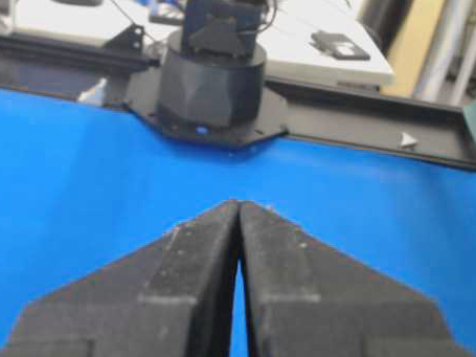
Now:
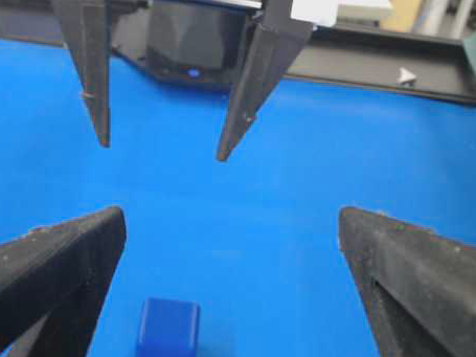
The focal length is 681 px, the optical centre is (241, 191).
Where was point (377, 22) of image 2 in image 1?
[378, 87]
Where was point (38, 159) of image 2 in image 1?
[47, 209]
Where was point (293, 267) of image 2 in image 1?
hidden
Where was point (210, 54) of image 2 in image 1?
[218, 113]
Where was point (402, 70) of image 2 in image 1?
[403, 134]
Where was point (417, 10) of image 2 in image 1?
[418, 77]
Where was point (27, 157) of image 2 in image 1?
[37, 207]
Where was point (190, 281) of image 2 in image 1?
hidden
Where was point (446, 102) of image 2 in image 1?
[446, 166]
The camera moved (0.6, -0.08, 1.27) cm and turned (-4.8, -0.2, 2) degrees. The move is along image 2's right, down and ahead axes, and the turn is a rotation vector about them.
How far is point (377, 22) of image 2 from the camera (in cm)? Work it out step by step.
Same point in image 1: (378, 87)
Lens distortion: small
With the camera's turn undone = (378, 87) rotated by (4.8, 0.2, -2) degrees = (378, 23)
Shift in x = 378 − 377 = 1 px, too small to triangulate
Depth by eye ≈ 116.7 cm
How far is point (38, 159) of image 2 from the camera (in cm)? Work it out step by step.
Same point in image 1: (47, 209)
Lens distortion: small
With the camera's turn undone = (47, 209) rotated by (4.8, 0.2, -2) degrees = (49, 159)
Shift in x = 49 − 38 = 11 px
Pixels from centre = 49 − 241 = -192 px
Depth = (focal length × move right − pixels from centre × move ahead) ÷ shift = (681 × 0.6 − (-192) × 1.27) ÷ 11 = (408.6 − (-243.84)) ÷ 11 = 652.44 ÷ 11 = 59.3 cm
